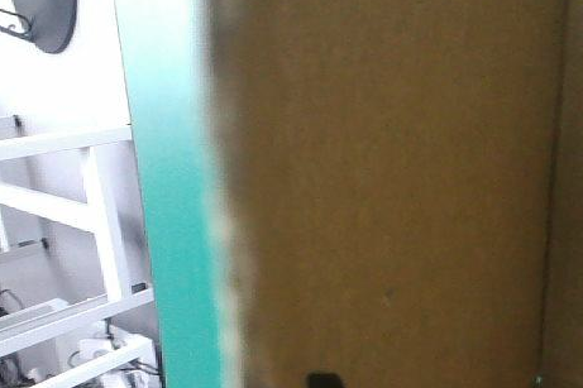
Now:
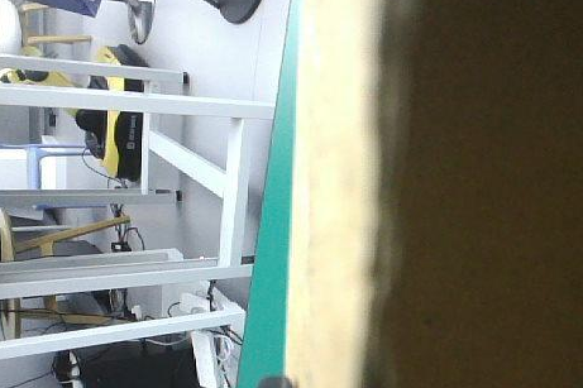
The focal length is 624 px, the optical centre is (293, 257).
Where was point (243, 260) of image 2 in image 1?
[134, 290]
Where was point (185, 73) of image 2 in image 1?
[15, 116]
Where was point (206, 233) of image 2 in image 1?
[86, 273]
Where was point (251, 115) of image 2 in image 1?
[98, 141]
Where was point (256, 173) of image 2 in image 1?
[120, 199]
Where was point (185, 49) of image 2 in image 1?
[7, 92]
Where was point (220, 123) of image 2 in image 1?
[68, 157]
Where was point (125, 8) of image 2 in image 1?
out of view
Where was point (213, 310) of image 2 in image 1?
[116, 348]
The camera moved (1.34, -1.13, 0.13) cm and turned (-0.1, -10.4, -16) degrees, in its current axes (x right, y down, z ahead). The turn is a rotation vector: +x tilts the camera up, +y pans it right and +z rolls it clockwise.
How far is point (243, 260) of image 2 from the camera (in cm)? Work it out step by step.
In image 1: (134, 290)
Lens distortion: small
With the camera's turn undone = (134, 290) rotated by (0.1, 10.4, 16) degrees = (246, 260)
Parallax in x = 246 − 243 = 3 px, too small to triangulate
Depth ≈ 254.5 cm
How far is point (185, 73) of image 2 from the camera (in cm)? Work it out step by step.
In image 1: (15, 116)
Lens distortion: small
With the camera's turn undone = (15, 116) rotated by (0.1, 10.4, 16) degrees = (186, 70)
Parallax in y = 70 − 73 = -3 px, too small to triangulate
Depth ≈ 301.5 cm
